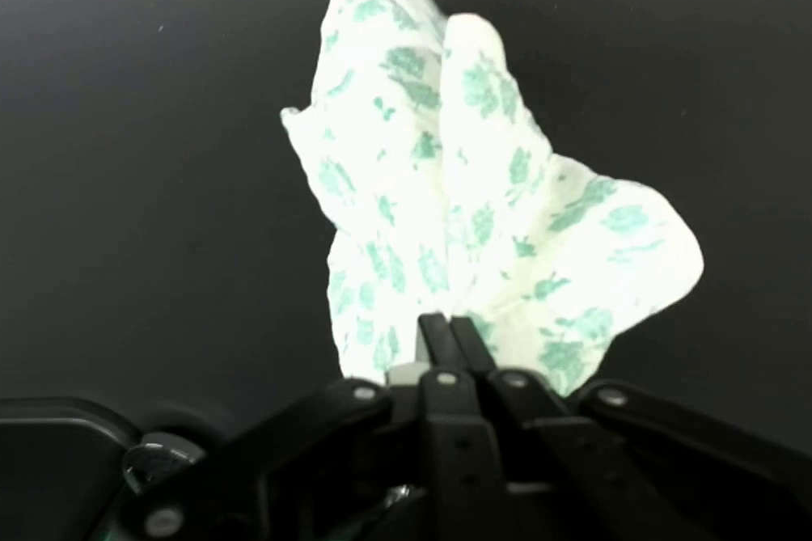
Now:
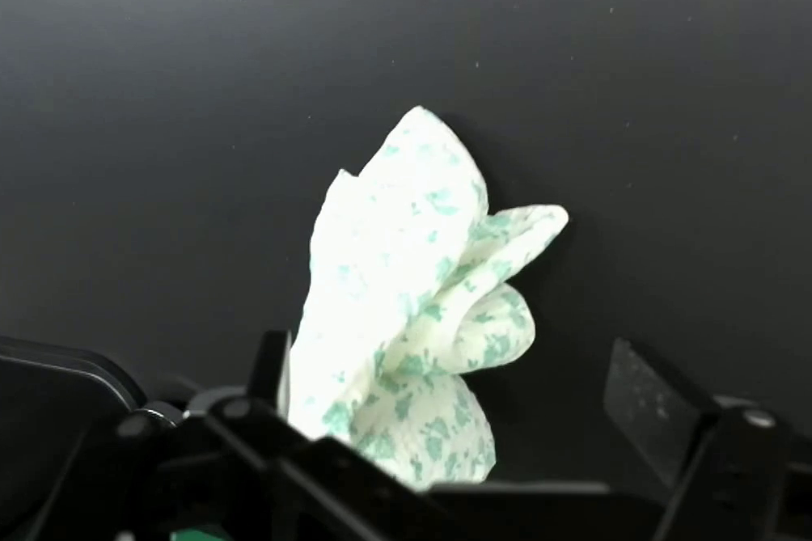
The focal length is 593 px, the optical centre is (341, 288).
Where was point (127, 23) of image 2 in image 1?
[32, 65]
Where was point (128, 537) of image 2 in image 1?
on the gripper
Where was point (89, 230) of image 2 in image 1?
[37, 282]
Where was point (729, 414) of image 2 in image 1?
on the gripper
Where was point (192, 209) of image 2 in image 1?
[149, 244]
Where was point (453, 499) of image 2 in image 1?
on the gripper
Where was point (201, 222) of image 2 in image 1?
[162, 255]
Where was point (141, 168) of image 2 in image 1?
[82, 212]
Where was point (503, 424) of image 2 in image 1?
hidden
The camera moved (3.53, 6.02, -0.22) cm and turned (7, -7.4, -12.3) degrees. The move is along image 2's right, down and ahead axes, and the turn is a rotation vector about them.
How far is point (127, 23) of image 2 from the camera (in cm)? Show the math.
Same point in image 1: (32, 65)
Lens distortion: small
Without the rotation = (32, 65) rotated by (-7, 7.4, 12.3) degrees = (175, 106)
Shift in y = 106 − 23 = 83 px
Pixels from centre = 106 − 288 = -182 px
Depth = (focal length × move down − pixels from centre × move ahead) / shift = (593 × 6.02 − (-182) × (-0.22)) / 83 = (3569.86 − 40.04) / 83 = 3529.82 / 83 = 42.5 cm
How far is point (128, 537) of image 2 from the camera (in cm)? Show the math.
Same point in image 1: it moves with the camera, so can't triangulate
Depth ≈ 8.4 cm
